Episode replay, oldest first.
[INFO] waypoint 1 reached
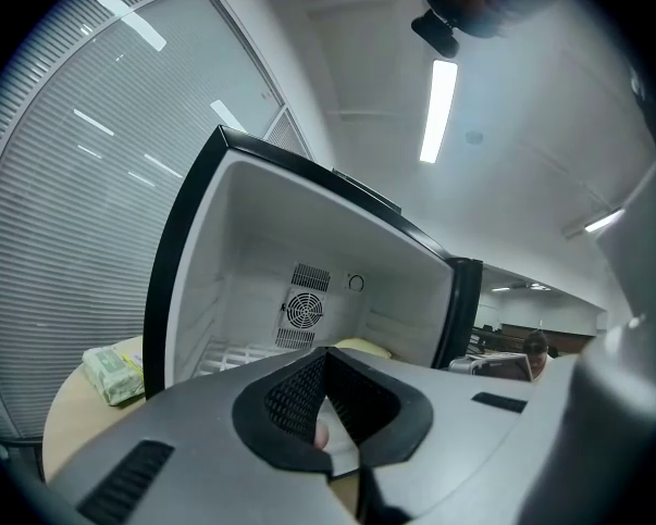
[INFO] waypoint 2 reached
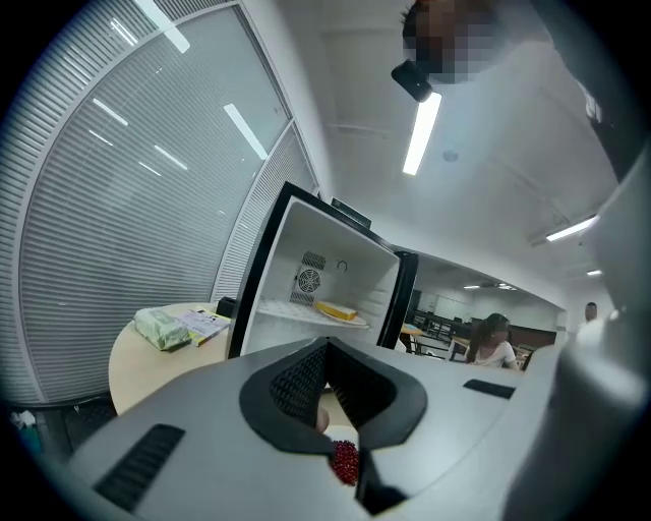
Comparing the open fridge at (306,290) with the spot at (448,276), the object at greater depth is the spot at (448,276).
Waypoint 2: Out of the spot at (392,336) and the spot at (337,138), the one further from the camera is the spot at (337,138).
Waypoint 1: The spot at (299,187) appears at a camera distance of 14.6 cm.
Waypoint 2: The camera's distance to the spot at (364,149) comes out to 218.4 cm.
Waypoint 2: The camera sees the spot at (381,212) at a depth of 293.5 cm.
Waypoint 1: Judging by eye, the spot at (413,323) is 30.0 cm from the camera.
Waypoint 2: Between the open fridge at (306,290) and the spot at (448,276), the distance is 506.8 cm.
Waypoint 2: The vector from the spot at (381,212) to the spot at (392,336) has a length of 295.9 cm.
